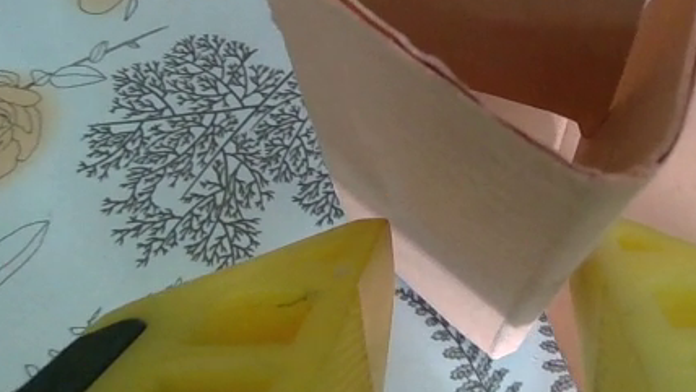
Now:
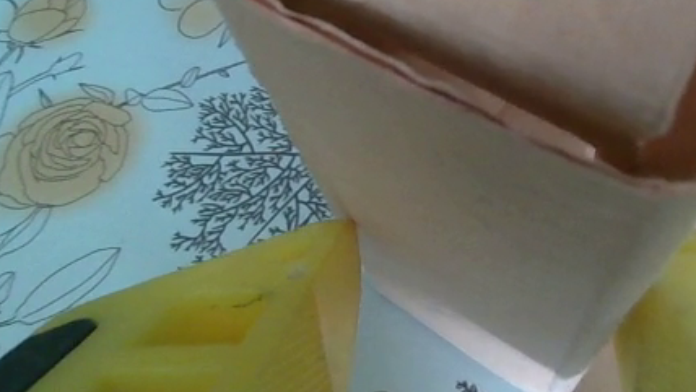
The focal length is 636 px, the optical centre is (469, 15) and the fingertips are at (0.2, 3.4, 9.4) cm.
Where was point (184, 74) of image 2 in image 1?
[92, 49]
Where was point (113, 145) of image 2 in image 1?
[25, 125]
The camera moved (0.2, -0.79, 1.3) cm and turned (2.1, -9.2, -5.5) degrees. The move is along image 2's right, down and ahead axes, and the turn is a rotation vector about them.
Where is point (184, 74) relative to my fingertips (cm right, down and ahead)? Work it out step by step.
Same point in image 1: (92, 49)
Lens distortion: small
Without the rotation = (92, 49) rotated by (-2.1, 9.2, 5.5) degrees = (216, 40)
Parallax in y = 40 - 74 = -34 px
Pixels from centre = 40 - 15 = 25 px
Depth = (focal length × move down - pixels from centre × move ahead) / parallax = (636 × (-0.79) - 25 × 1.3) / (-34) = (-502.44 - 32.5) / (-34) = -534.94 / (-34) = 15.7 cm
Right of the camera = (x - centre x) × depth / focal length = (184 - 469) × 15.7 / 636 = -7.0 cm
Down from the camera = (y - centre y) × depth / focal length = (74 - 15) × 15.7 / 636 = 1.5 cm
Offset = (right, down, depth) - fingertips = (-7.0, 1.5, 15.7) - (0.2, 3.4, 9.4) = (-7.2, -1.9, 6.3) cm
Between the fingers? no
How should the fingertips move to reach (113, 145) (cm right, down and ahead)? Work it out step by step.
Same point in image 1: (25, 125)
Lens distortion: small
Without the rotation = (25, 125) rotated by (-2.1, 9.2, 5.5) degrees = (152, 103)
Parallax in y = 103 - 145 = -42 px
Pixels from centre = 103 - 15 = 88 px
Depth = (focal length × move down - pixels from centre × move ahead) / parallax = (636 × (-0.79) - 88 × 1.3) / (-42) = (-502.44 - 114.4) / (-42) = -616.84 / (-42) = 14.7 cm
Right of the camera = (x - centre x) × depth / focal length = (113 - 469) × 14.7 / 636 = -8.2 cm
Down from the camera = (y - centre y) × depth / focal length = (145 - 15) × 14.7 / 636 = 3.0 cm
Offset = (right, down, depth) - fingertips = (-8.2, 3.0, 14.7) - (0.2, 3.4, 9.4) = (-8.4, -0.4, 5.3) cm
Between the fingers? no
